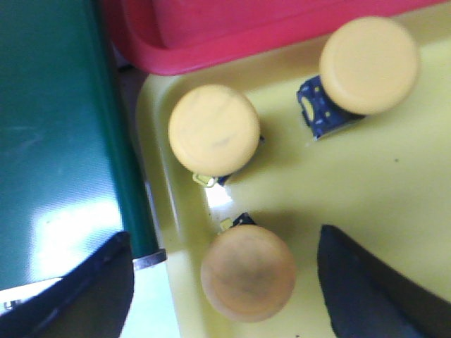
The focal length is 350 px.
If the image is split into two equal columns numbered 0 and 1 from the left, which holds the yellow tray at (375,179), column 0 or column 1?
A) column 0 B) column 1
B)
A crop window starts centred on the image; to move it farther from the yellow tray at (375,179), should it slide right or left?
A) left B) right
A)
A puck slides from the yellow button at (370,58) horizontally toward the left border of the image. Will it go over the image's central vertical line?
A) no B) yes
B)
